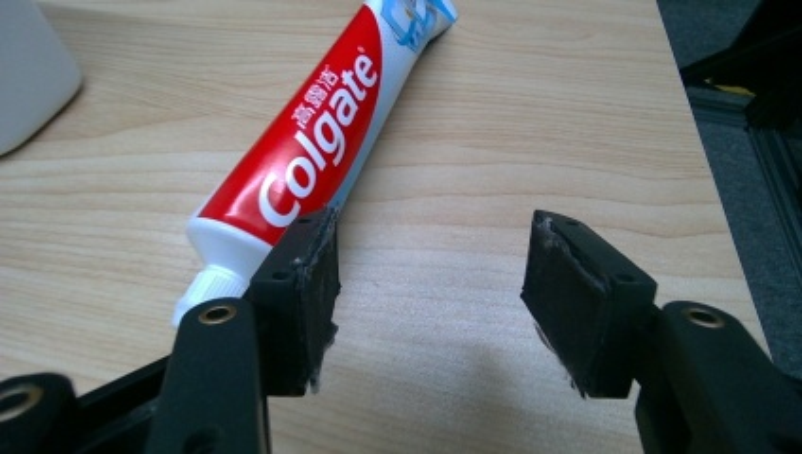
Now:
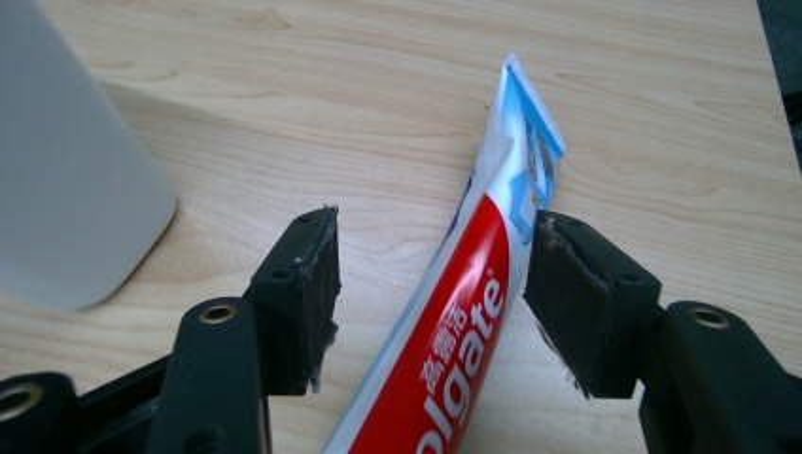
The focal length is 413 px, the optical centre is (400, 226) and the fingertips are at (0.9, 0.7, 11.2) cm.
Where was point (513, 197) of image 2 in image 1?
[385, 2]
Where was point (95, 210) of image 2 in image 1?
out of view
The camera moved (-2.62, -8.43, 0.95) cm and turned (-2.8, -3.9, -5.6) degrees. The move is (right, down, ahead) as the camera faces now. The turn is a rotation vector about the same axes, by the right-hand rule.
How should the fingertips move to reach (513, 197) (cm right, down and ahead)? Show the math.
Same point in image 1: (385, 2)
Lens distortion: small
Corrected for the turn = (385, 2) rotated by (2.8, 3.9, 5.6) degrees = (437, -24)
Parallax in y = -24 - 197 = -221 px
Pixels from centre = -24 - 226 = -250 px
Depth = (focal length * move down - pixels from centre * move ahead) / parallax = (413 * (-8.43) - (-250) * 0.95) / (-221) = (-3481.59 - (-237.5)) / (-221) = -3244.09 / (-221) = 14.7 cm
Right of the camera = (x - centre x) * depth / focal length = (513 - 400) * 14.7 / 413 = 4.0 cm
Down from the camera = (y - centre y) * depth / focal length = (197 - 226) * 14.7 / 413 = -1.0 cm
Offset = (right, down, depth) - fingertips = (4.0, -1.0, 14.7) - (0.9, 0.7, 11.2) = (3.1, -1.7, 3.5) cm
Would the fingertips close on that exact spot? no
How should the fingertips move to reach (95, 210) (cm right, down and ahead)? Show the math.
Same point in image 1: out of view, so can't triangulate
Depth by eye: about 14.7 cm
Right of the camera = (x - centre x) * depth / focal length = (95 - 400) * 14.7 / 413 = -10.9 cm
Down from the camera = (y - centre y) * depth / focal length = (210 - 226) * 14.7 / 413 = -0.6 cm
Offset = (right, down, depth) - fingertips = (-10.9, -0.6, 14.7) - (0.9, 0.7, 11.2) = (-11.8, -1.3, 3.5) cm
Would the fingertips close on that exact spot? no
